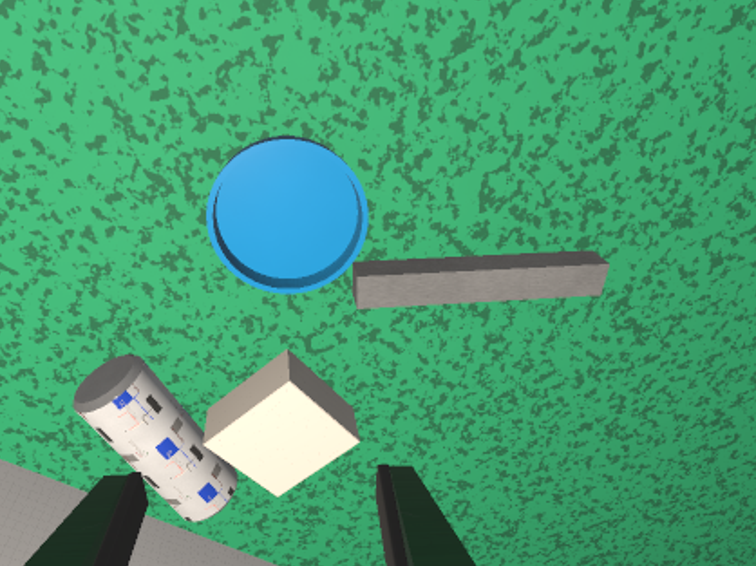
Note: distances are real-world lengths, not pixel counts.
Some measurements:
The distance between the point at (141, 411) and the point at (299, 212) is 16.5 cm.
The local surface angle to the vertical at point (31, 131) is 90°.
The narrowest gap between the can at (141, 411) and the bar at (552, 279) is 14.5 cm.
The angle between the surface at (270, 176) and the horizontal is 0°.
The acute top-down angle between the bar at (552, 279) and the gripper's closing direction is 1°.
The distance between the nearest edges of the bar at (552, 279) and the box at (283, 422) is 6.4 cm.
